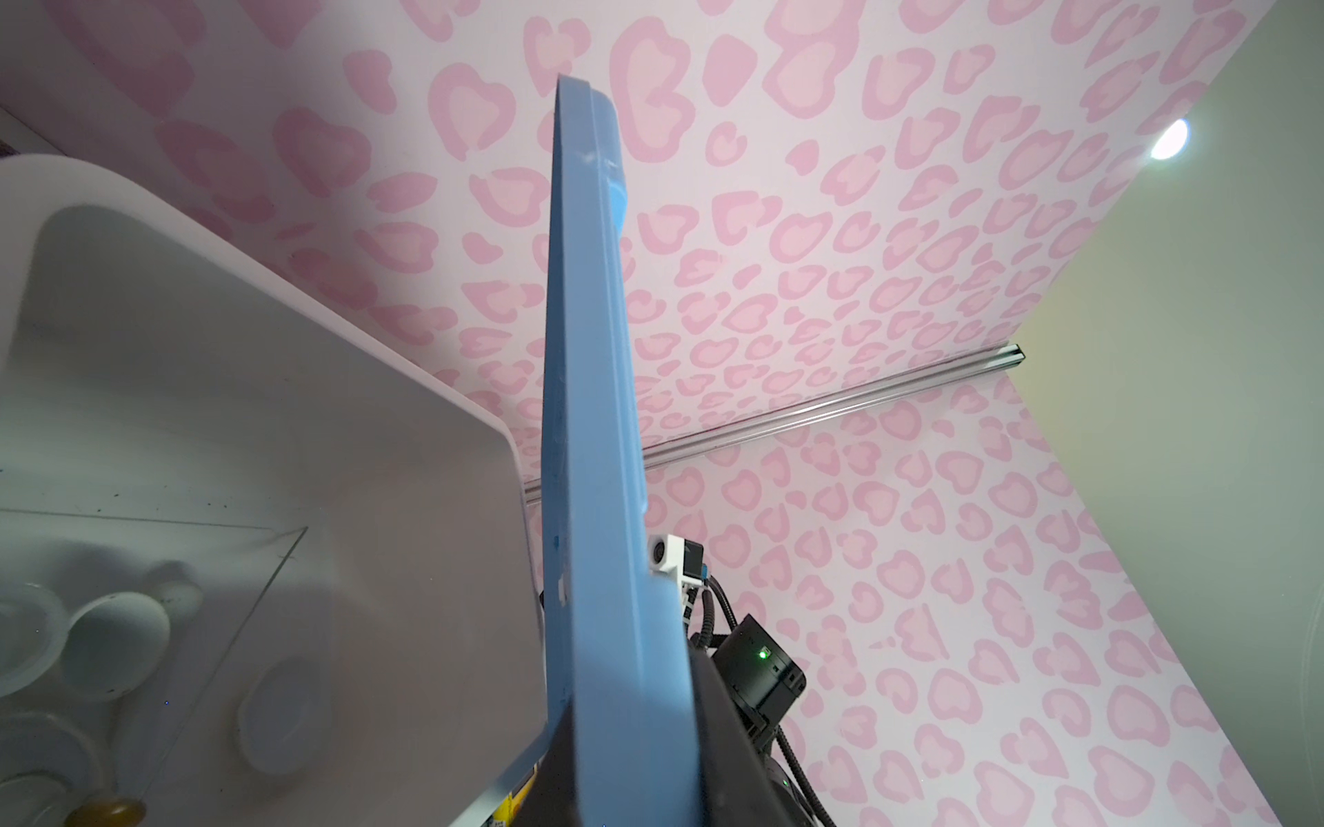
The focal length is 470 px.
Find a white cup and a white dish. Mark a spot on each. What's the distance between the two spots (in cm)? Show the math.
White cup: pixel (114, 645), depth ≈ 22.0 cm
White dish: pixel (281, 715), depth ≈ 30.1 cm
Offset in the image plane ≈ 8.2 cm
Depth offset = 30.1 − 22.0 = 8.1 cm
Total distance = √(offset in the image plane² + depth offset²) = √(8.2² + 8.1²) = 11.5 cm
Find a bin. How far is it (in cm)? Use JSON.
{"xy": [214, 358], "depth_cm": 20.8}
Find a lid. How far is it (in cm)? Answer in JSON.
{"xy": [594, 429], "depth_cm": 8.0}
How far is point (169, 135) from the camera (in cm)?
30.5
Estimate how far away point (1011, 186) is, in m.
0.540
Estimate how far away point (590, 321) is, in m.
0.090
